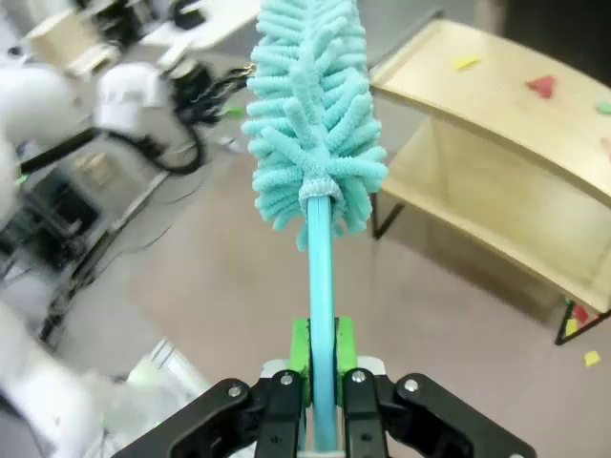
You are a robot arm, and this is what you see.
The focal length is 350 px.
What's the length of the vector from the duster near (x=315, y=106) to the shelf near (x=506, y=106)? Use meters. 0.271 metres
What's the length of the vector from pixel (x=301, y=87) to pixel (x=318, y=26)? Use meters. 0.038 metres
What's the length of the vector from pixel (x=290, y=287) to pixel (x=158, y=32)? Use meters. 1.573 metres
What's the length of the vector from pixel (x=169, y=191) to pixel (x=307, y=86)? Use meters. 2.055 metres
Tell me if the duster near (x=315, y=106) is beyond 0.2 metres from the camera. Answer yes or no. No
